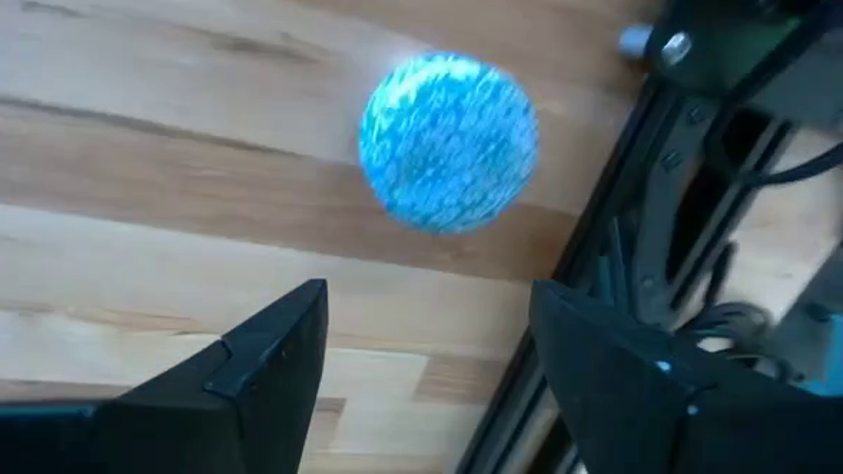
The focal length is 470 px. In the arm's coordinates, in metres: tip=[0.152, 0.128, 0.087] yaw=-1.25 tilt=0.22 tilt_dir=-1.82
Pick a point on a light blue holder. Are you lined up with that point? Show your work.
Light blue holder: pixel (448, 141)
Where the gripper would land: (390, 191)
Offset right in the picture ≈ 0.020 m
Offset up in the picture ≈ 0.018 m
Picture right, in the arm's axes = (cos(yaw), sin(yaw)) = (cos(-1.25), sin(-1.25)) = (0.315, -0.949)
Picture up, in the arm's axes = (-sin(yaw), cos(yaw)) = (0.949, 0.315)
Move = offset right · picture right + offset up · picture up = 0.020 · (0.315, -0.949) + 0.018 · (0.949, 0.315) = (0.023, -0.013) m
Goal = tip + move = (0.152, 0.128) + (0.023, -0.013) = (0.175, 0.115) m
Length of the move = √(0.023² + (-0.013)²) = 0.026 m
Lined up (within 0.02 m)? 0.026 ≥ 0.02, so no
